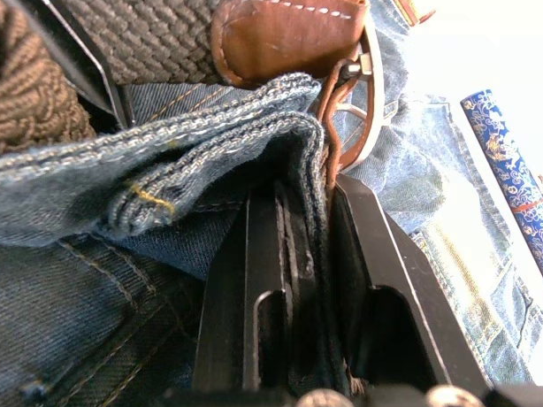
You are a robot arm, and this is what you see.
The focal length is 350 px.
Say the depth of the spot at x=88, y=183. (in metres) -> Maybe 0.059 m.
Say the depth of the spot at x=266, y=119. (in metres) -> Maybe 0.072 m.
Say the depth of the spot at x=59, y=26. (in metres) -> Maybe 0.065 m.
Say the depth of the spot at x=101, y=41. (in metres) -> Maybe 0.075 m.
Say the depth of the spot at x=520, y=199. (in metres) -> Maybe 0.452 m.
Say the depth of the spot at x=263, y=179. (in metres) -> Maybe 0.087 m.
